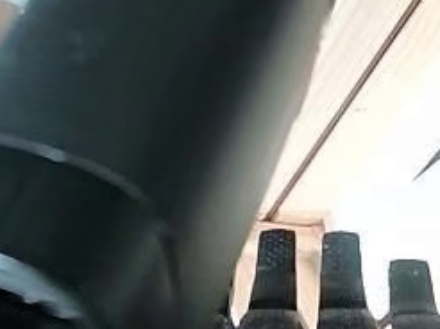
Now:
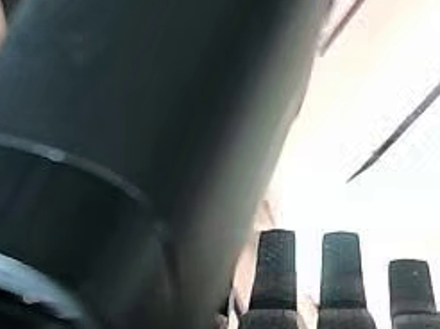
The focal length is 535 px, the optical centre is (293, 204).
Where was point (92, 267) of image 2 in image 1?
on the gripper
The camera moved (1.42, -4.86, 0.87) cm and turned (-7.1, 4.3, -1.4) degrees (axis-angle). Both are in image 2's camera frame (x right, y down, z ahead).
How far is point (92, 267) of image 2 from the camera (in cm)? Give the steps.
Match in image 1: it moves with the camera, so can't triangulate
Estimated depth: about 5.0 cm
